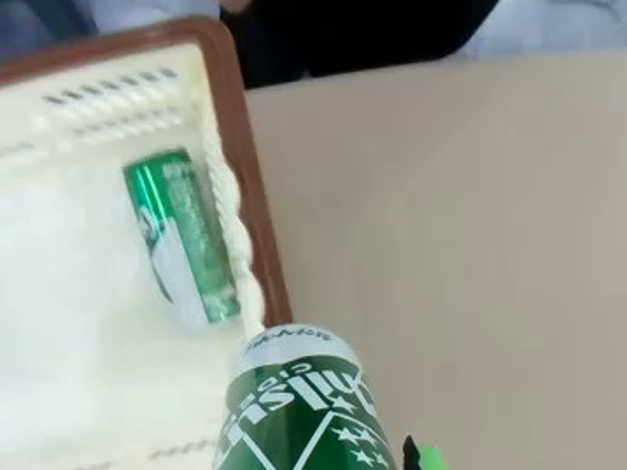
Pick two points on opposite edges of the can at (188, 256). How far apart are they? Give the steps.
True size: about 12.7 cm
Edge pixels: (154, 154), (210, 322)
Size in pixels = sqrt((210 - 154)^2 + (322 - 154)^2) = 177 px
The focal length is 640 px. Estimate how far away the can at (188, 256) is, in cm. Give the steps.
Distance from the camera = focal length * true size / size in pixels = 640 * 12.7 / 177 = 45.9 cm
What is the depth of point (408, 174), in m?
0.51
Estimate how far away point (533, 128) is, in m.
0.52
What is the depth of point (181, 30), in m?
0.29
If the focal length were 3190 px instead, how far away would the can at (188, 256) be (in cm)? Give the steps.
Distance from the camera = focal length * true size / size in pixels = 3190 * 12.7 / 177 = 228.9 cm
